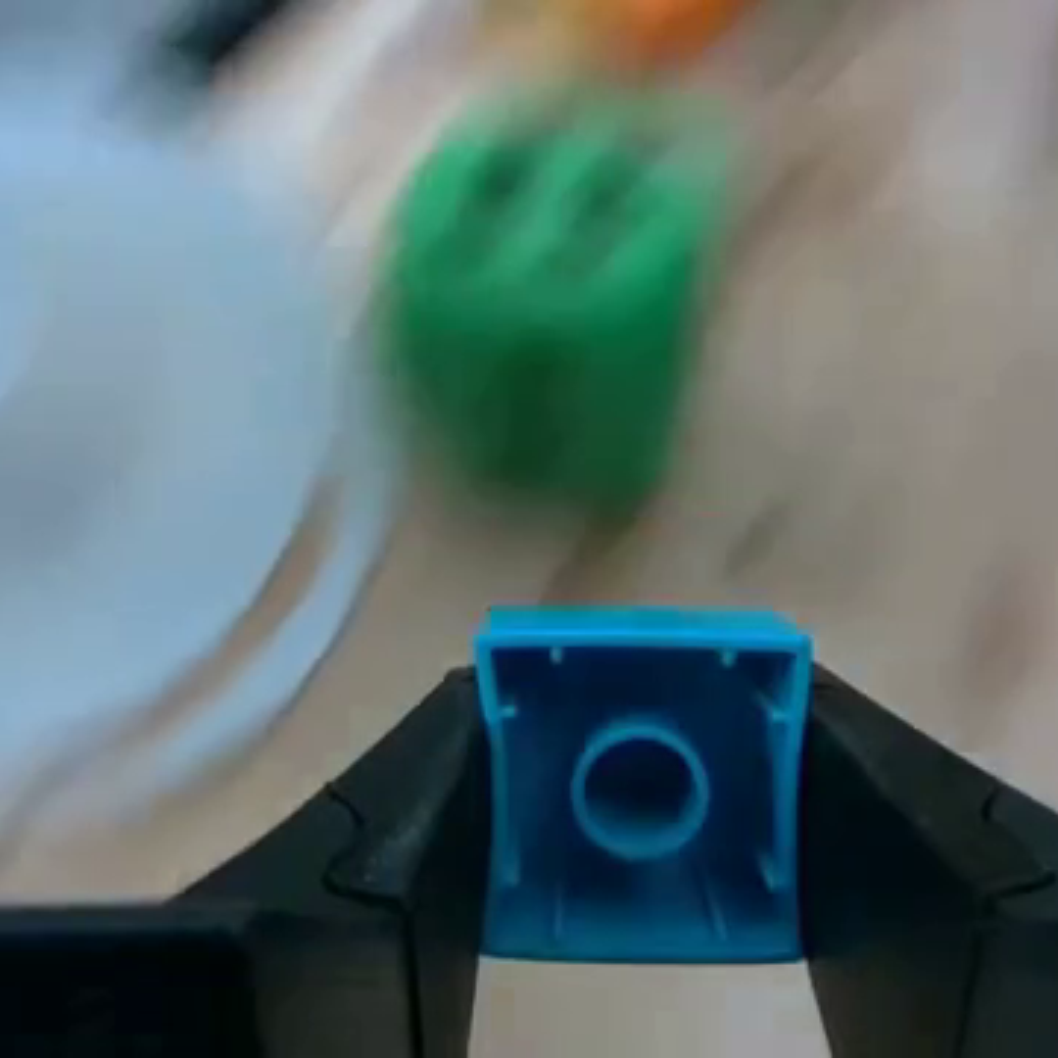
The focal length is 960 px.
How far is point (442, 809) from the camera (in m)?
0.072
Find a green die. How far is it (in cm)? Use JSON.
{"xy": [559, 216], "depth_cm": 21.9}
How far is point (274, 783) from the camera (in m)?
0.235
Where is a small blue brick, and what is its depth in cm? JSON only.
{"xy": [639, 700], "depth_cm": 9.0}
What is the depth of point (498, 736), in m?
0.089
